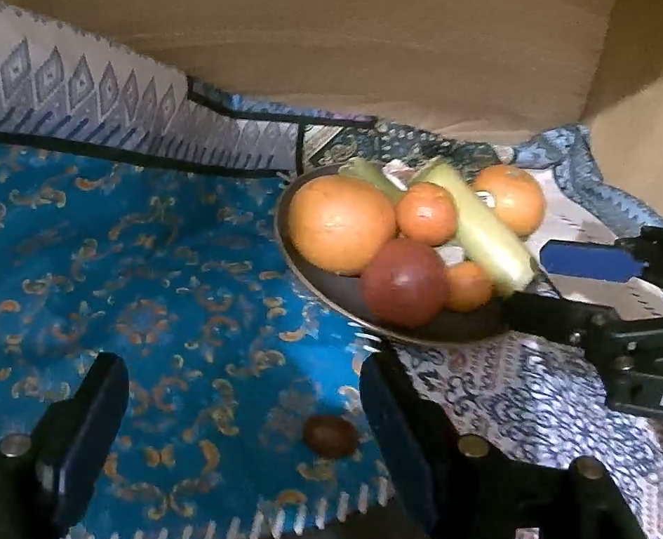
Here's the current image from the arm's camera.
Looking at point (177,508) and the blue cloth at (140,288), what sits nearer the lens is point (177,508).
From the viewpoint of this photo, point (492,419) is 22.4 cm away.
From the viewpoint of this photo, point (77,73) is 15.5 cm away.
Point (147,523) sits 14.2 cm from the camera.
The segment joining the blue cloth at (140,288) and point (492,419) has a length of 21.5 cm.
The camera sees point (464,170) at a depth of 43.0 cm.
